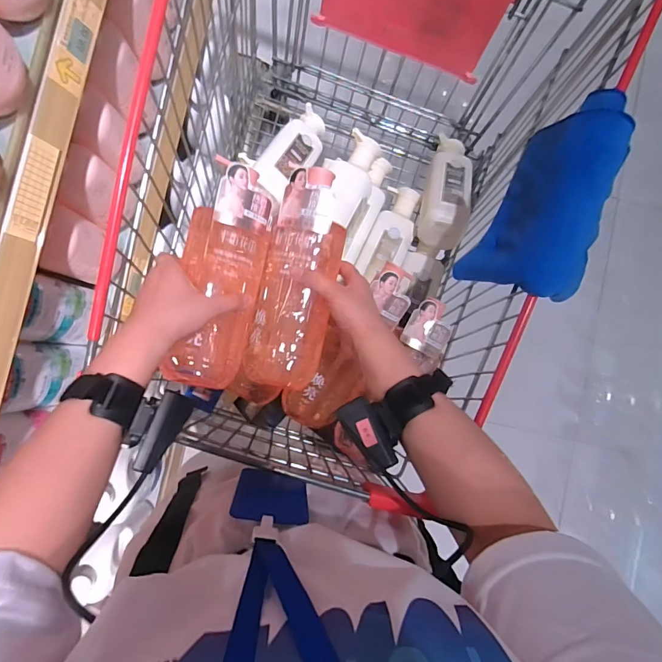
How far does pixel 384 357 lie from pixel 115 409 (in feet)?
0.766

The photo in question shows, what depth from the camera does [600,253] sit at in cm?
132.0

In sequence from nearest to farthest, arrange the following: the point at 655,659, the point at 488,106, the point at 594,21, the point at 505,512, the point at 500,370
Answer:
the point at 655,659, the point at 505,512, the point at 500,370, the point at 594,21, the point at 488,106

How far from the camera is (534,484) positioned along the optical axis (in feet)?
4.291

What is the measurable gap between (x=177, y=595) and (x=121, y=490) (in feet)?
2.289

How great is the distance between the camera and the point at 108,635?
0.223m

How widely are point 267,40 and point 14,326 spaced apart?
2.083ft

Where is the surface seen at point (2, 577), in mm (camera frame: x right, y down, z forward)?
(-184, 138, 241)

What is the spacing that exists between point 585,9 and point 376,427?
0.668 m

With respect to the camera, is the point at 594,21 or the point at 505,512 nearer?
the point at 505,512

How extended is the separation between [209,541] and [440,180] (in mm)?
629

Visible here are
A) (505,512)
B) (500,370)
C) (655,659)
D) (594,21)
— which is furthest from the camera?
(594,21)

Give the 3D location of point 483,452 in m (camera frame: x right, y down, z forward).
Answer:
(0.127, 0.101, 0.353)

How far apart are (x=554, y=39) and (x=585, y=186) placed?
1.270 ft

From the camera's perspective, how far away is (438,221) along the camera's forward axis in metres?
0.682

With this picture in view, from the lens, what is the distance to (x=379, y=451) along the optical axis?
38.9 cm

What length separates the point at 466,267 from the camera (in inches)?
19.24

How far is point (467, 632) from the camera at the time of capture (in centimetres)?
21.7

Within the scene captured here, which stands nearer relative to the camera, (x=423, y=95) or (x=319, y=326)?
(x=319, y=326)

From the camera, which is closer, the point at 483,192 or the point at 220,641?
the point at 220,641

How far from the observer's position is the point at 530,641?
0.765 ft

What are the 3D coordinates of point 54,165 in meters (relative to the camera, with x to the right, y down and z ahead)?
(-0.314, -0.188, 0.489)

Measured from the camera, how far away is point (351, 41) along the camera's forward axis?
724 millimetres
